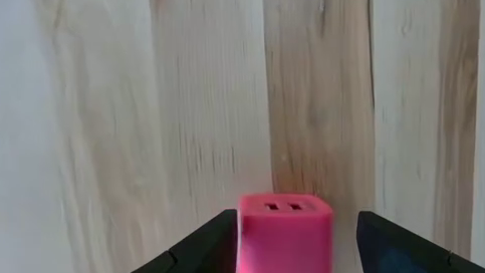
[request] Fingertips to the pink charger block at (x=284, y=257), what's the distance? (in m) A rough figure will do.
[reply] Approximately 0.01 m
